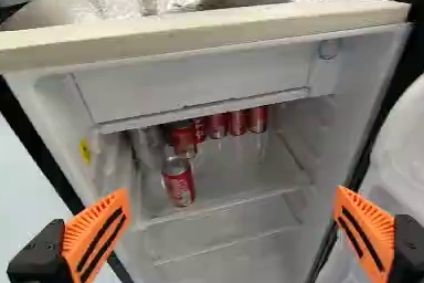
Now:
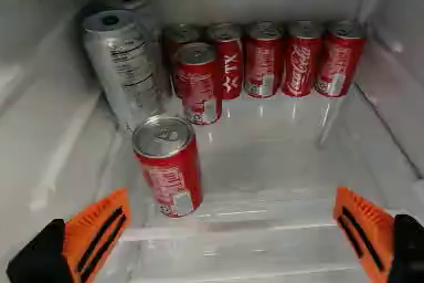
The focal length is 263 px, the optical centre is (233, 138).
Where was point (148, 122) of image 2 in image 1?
[167, 161]
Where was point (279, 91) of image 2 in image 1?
[228, 133]
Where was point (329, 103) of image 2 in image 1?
[259, 138]
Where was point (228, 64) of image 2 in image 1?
[197, 124]
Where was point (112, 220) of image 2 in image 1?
on the gripper
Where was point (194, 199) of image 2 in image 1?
[192, 195]
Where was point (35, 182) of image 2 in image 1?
hidden
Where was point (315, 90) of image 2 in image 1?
[248, 130]
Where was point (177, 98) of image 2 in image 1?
[170, 147]
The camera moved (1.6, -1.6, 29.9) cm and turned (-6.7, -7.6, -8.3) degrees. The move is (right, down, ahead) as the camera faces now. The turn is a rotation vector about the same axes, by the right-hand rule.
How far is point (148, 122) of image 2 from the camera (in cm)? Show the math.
Match in image 1: (167, 161)
Lens distortion: small
Without the rotation = (167, 161) rotated by (6.7, 7.6, 8.3) degrees = (203, 123)
Shift in x = 203 - 148 = 55 px
Pixels from centre = 203 - 233 = -30 px
Depth = (focal length * move right - pixels from centre * move ahead) / shift = (263 * 1.6 - (-30) * 29.9) / 55 = (420.8 - (-897)) / 55 = 1317.8 / 55 = 24.0 cm
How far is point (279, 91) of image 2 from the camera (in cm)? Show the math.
Match in image 1: (228, 133)
Lens distortion: small
Without the rotation = (228, 133) rotated by (6.7, 7.6, 8.3) degrees = (266, 104)
Shift in x = 266 - 279 = -13 px
Pixels from centre = 266 - 233 = 33 px
Depth = (focal length * move right - pixels from centre * move ahead) / shift = (263 * 1.6 - 33 * 29.9) / (-13) = (420.8 - 986.7) / (-13) = -565.9 / (-13) = 43.5 cm
